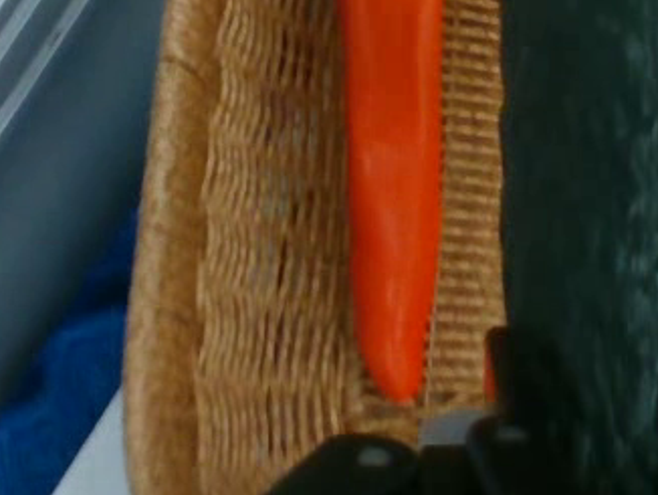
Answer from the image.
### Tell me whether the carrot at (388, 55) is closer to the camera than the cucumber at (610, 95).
nope

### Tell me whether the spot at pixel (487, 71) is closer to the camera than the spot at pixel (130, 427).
nope

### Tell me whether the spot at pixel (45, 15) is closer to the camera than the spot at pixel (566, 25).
nope

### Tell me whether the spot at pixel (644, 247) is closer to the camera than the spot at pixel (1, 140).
yep

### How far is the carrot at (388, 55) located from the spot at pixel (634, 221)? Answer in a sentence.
In the real scene, the carrot at (388, 55) and the spot at pixel (634, 221) are separated by 194 mm, point to point.

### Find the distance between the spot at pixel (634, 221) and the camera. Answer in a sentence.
The spot at pixel (634, 221) appears at a camera distance of 156 mm.

